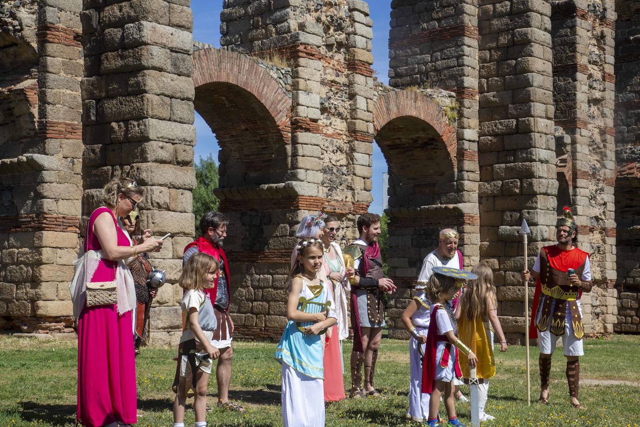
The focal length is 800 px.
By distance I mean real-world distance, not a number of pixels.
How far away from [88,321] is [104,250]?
19.7 inches

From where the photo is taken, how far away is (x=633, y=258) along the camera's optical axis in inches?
851

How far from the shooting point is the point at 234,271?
14.5 meters

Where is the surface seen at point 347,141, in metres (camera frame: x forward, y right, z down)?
(14.55, 0.50, -1.32)

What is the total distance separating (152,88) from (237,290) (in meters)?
5.72

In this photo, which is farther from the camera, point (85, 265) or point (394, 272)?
point (394, 272)

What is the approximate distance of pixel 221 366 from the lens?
271 inches

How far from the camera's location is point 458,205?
17.2 m

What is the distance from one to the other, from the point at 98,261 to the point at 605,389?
21.8 feet

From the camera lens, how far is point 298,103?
44.2ft

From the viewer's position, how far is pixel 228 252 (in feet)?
47.5

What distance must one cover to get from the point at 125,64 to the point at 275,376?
13.5 feet

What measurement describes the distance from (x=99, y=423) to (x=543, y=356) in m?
4.79

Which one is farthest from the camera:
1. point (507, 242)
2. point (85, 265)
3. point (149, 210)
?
point (507, 242)

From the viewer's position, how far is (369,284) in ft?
26.0

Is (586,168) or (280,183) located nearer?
(280,183)

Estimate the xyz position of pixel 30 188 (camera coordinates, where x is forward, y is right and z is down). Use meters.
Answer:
(12.88, -4.65, -0.41)

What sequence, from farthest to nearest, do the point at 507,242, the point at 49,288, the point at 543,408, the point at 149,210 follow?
1. the point at 507,242
2. the point at 49,288
3. the point at 149,210
4. the point at 543,408

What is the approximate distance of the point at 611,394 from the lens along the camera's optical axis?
9094 mm

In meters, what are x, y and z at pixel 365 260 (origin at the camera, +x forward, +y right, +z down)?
(8.01, 0.46, 0.47)

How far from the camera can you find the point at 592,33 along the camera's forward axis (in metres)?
19.7

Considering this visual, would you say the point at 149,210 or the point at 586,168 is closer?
the point at 149,210

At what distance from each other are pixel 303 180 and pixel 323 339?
7.27m
